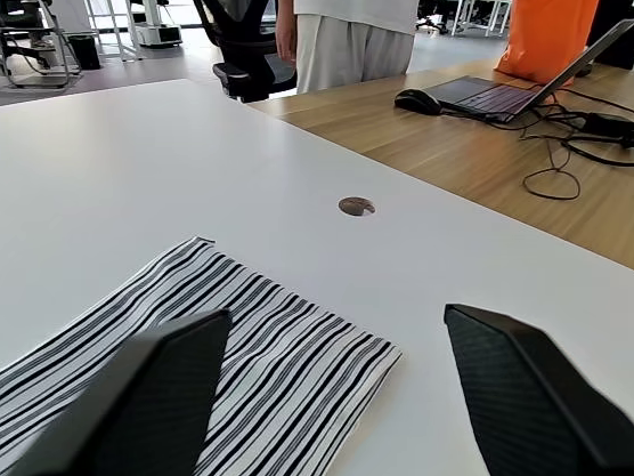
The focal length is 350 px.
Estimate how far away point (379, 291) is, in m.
0.31
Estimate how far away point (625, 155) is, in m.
0.59
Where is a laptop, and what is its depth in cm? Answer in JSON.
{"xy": [493, 89], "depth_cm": 82.6}
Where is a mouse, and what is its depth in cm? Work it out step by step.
Pixel: (419, 99)
Opposite edges: (396, 96), (441, 107)
Size in the image = sqrt((441 - 396)^2 + (107 - 96)^2) = 46 px
Real size: about 9.6 cm
Distance = focal length * real size / size in the image = 350 * 9.6 / 46 = 73.0 cm
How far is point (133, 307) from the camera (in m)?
0.28
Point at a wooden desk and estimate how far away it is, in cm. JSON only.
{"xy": [630, 217], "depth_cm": 43.9}
